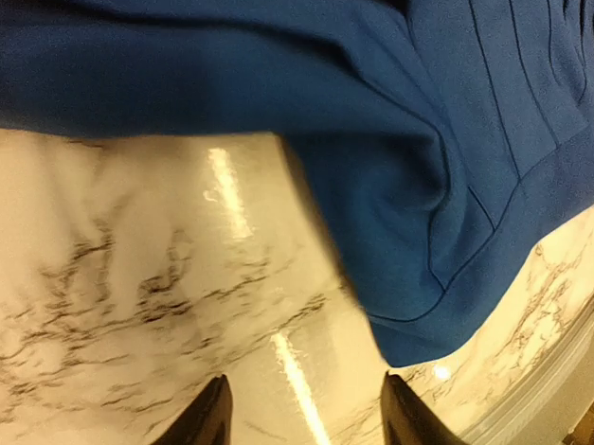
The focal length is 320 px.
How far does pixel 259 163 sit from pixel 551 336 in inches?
11.97

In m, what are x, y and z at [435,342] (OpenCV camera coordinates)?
(0.065, 0.056, 0.134)

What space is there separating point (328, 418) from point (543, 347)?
0.226 meters

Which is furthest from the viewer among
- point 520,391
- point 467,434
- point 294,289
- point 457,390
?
point 520,391

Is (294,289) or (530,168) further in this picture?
(530,168)

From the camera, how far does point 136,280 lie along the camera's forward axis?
0.318 ft

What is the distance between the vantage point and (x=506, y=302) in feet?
0.565

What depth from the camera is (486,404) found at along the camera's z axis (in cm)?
19.6

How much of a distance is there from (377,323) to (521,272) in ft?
0.398

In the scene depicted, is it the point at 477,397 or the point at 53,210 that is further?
the point at 477,397

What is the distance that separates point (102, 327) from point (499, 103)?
199 mm

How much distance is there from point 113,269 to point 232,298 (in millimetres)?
43

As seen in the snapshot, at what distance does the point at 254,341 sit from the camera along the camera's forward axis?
0.379ft

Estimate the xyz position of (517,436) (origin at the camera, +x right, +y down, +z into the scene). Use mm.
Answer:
(262, 254, 257)

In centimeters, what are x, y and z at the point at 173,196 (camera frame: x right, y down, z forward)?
(-4.0, -0.8, 9.7)

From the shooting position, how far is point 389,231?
4.22 inches

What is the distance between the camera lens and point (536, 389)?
238 mm

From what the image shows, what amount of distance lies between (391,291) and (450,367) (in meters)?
0.096

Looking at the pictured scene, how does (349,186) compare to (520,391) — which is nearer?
(349,186)

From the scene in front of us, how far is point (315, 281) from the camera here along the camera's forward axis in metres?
0.120

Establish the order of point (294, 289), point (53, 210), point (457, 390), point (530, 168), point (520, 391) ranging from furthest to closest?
1. point (520, 391)
2. point (457, 390)
3. point (530, 168)
4. point (294, 289)
5. point (53, 210)

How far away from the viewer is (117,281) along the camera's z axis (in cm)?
9.5

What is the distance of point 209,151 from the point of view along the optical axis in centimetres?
9.9
